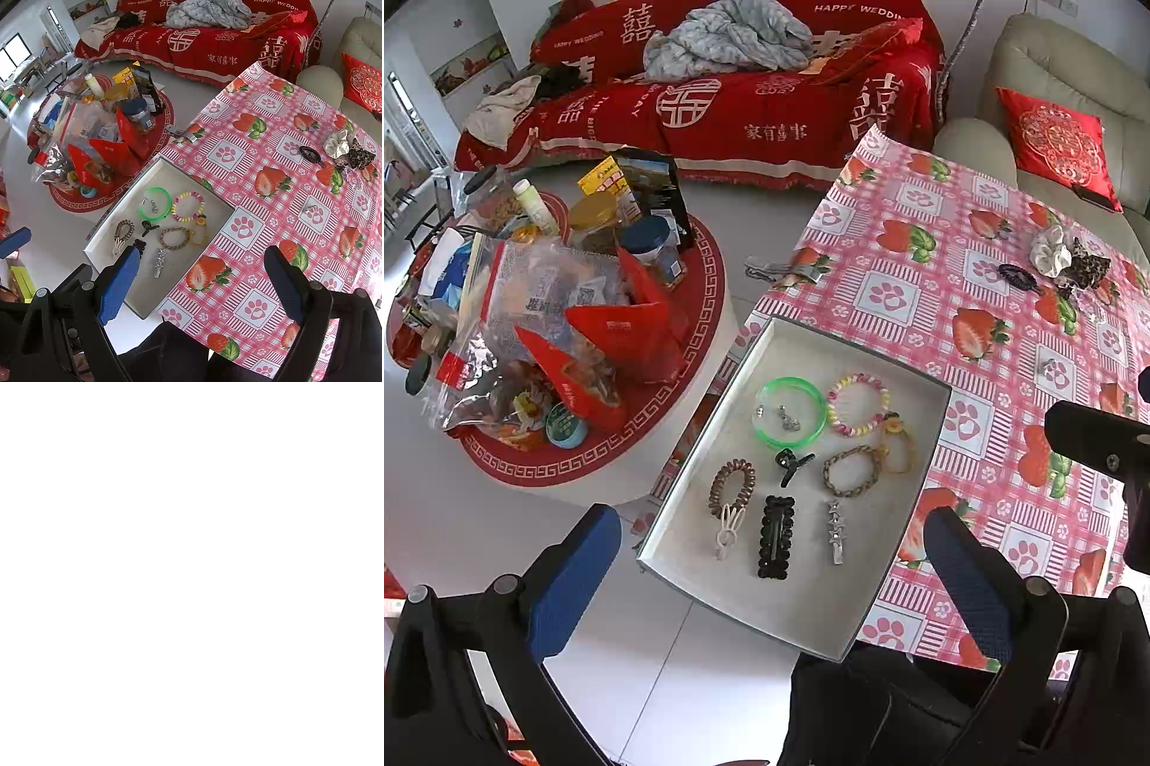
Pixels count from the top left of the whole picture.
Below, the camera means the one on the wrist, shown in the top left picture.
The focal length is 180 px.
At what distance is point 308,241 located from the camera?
1.050 ft

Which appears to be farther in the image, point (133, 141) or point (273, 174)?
point (133, 141)

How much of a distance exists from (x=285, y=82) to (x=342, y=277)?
0.640 m

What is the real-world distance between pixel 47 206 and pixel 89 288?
5.264 feet

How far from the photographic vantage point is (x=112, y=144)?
20.30 inches

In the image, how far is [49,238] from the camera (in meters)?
1.060

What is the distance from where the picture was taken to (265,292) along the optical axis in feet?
0.985

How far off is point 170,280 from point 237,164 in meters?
0.299

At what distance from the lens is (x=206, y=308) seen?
0.309m

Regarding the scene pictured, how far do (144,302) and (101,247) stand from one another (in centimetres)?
16.4

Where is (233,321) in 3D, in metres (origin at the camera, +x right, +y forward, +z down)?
(0.082, 0.289, 0.262)

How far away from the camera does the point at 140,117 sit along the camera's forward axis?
666 mm

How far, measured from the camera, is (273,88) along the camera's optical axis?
502 millimetres

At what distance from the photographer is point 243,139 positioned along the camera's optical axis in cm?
43.6

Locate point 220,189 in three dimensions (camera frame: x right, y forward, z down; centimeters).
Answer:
(6.7, 39.8, -0.4)

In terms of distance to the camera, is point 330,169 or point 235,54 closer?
point 330,169
